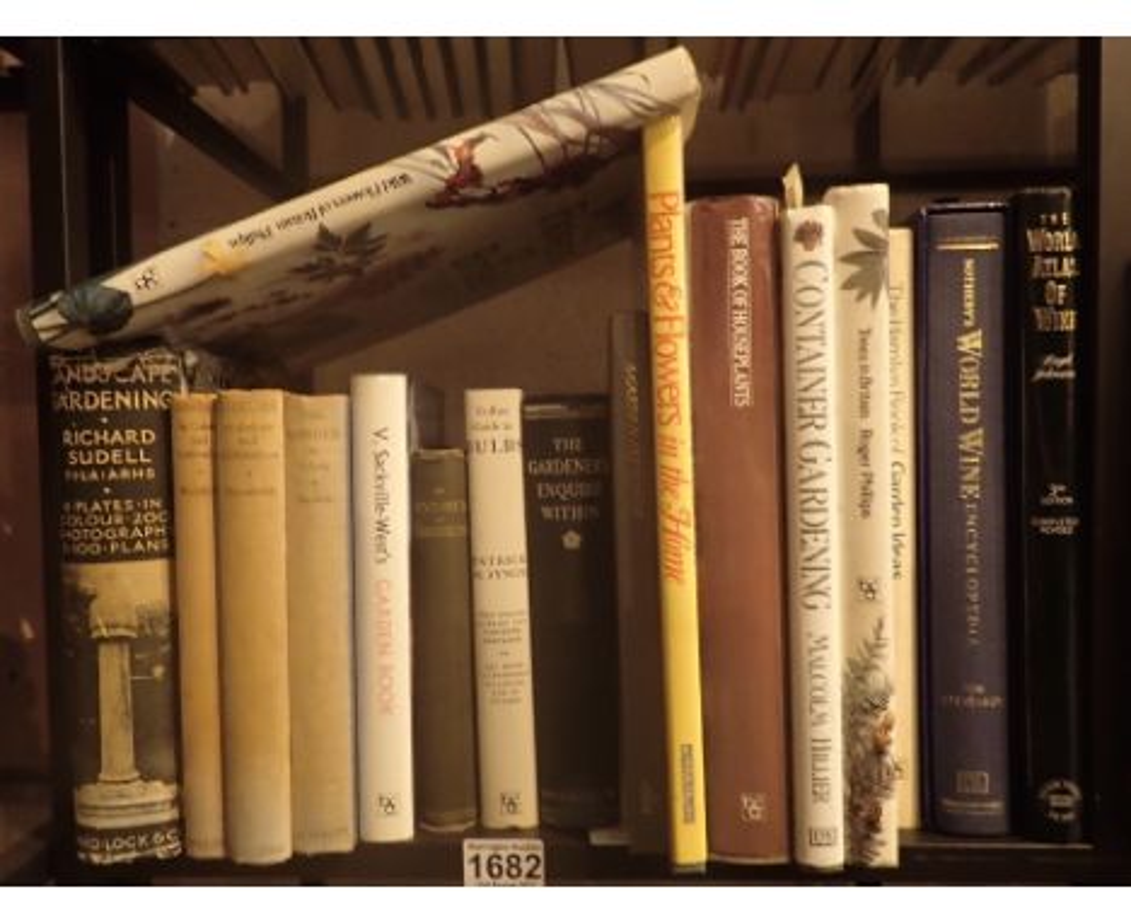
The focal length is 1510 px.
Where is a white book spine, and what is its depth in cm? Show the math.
Pixel: (868, 527)
Endpoints: (859, 189), (873, 861)
Apparent size = sqrt((873 - 859)**2 + (861 - 189)**2) = 672 px
True size ~ 29.1 cm
Depth = focal length * true size / apparent size = 1510 * 29.1 / 672 = 65.4 cm
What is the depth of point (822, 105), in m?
0.94
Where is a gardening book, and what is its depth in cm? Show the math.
Pixel: (395, 233)
Endpoints: (42, 344), (689, 126)
Apparent size = sqrt((689 - 42)**2 + (344 - 126)**2) = 683 px
True size ~ 30.6 cm
Depth = focal length * true size / apparent size = 1510 * 30.6 / 683 = 67.7 cm
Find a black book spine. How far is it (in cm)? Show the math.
Pixel: (1052, 513)
Endpoints: (1047, 189), (1057, 842)
Apparent size = sqrt((1057 - 1047)**2 + (842 - 189)**2) = 653 px
True size ~ 28.5 cm
Depth = focal length * true size / apparent size = 1510 * 28.5 / 653 = 65.9 cm
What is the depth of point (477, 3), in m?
0.72
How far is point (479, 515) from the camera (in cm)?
68.0
